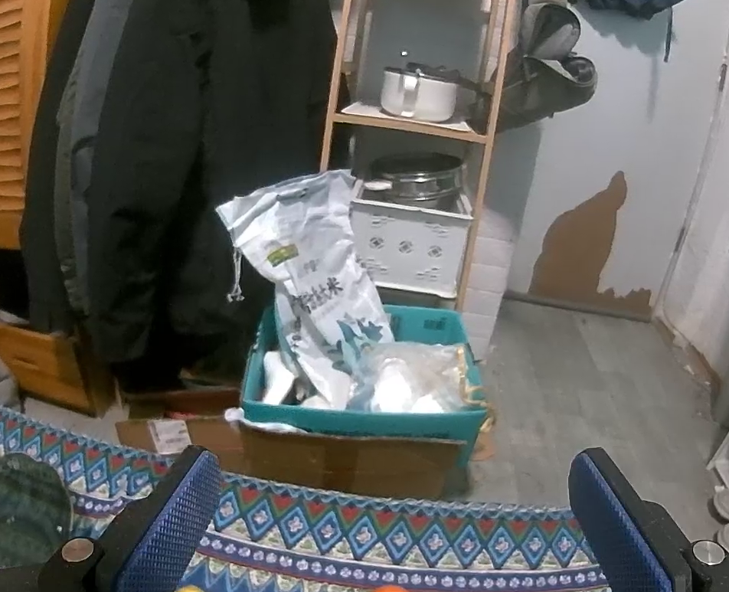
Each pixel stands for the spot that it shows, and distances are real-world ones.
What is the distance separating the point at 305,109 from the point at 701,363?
1.639 metres

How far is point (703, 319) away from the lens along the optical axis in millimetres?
1491

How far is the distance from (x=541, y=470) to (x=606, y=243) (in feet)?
3.386

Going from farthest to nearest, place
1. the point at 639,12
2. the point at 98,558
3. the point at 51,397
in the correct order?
the point at 639,12 > the point at 51,397 > the point at 98,558

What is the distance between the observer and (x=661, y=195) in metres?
1.539

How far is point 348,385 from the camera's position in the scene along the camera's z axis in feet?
2.336

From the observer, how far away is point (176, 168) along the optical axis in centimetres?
65.1

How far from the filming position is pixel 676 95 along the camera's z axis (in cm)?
135.2

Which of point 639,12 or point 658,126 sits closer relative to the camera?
point 639,12

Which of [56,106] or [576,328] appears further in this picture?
[576,328]

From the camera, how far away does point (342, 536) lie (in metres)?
0.436

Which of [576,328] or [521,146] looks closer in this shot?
[521,146]

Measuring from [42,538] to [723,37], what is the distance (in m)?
2.255

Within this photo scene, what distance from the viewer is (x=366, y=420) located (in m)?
0.642

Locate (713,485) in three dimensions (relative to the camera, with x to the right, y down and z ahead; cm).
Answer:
(95.9, 51.3, 96.4)

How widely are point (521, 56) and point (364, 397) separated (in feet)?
2.241

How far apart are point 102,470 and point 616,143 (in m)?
1.753

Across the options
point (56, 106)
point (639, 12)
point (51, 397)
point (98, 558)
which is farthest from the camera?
point (639, 12)

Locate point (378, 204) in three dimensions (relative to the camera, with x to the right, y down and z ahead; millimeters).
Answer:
(24, -162, 829)

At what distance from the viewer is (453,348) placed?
64.0 cm

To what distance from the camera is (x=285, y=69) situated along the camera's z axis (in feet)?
2.585

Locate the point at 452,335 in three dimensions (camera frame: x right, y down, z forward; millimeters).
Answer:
(163, 73, 864)

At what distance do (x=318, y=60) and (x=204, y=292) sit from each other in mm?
507
